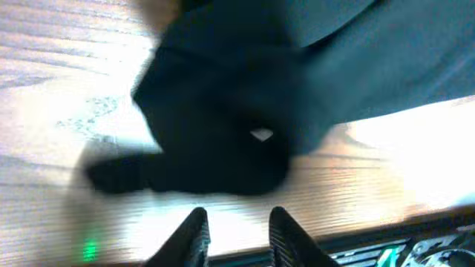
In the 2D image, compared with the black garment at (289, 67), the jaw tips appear lower.
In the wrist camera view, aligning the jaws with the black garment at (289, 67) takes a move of 3.9 centimeters to the right and 3.8 centimeters up.
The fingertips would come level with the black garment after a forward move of 11.3 centimeters.
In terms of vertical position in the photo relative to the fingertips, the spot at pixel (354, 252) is further down.
